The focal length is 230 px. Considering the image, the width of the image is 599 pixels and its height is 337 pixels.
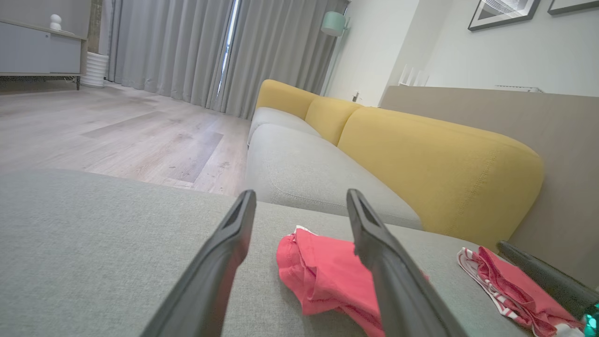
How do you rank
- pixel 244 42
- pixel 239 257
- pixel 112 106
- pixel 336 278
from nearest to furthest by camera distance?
1. pixel 239 257
2. pixel 336 278
3. pixel 112 106
4. pixel 244 42

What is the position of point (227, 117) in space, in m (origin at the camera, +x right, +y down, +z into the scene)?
(-0.979, -0.836, 3.124)

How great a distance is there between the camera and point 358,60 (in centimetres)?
247.5

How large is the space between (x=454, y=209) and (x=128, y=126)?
80.34 inches

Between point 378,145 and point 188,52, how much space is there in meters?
3.121

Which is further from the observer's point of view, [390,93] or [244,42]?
[244,42]

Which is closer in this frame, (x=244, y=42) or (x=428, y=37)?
(x=428, y=37)

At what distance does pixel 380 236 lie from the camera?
0.242 feet

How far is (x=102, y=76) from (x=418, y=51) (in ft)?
10.543

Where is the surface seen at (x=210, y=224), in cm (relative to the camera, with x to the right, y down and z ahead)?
(-12.2, 6.3, 31.4)

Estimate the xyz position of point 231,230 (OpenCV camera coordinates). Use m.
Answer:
(-0.023, 0.018, 0.077)

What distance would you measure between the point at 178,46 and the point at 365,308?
12.574 ft

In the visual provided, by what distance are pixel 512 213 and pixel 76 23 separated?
3790 millimetres

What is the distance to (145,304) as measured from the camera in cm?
18.8

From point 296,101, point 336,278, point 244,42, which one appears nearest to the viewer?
point 336,278

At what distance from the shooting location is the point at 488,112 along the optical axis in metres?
0.987

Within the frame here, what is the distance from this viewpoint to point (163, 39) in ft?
9.811

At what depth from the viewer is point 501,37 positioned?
1.245 m

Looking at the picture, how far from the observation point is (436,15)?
5.538 feet

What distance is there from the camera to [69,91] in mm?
2035

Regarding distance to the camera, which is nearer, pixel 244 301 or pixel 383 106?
pixel 244 301

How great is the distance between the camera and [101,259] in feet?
0.700

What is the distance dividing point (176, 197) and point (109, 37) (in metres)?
3.818
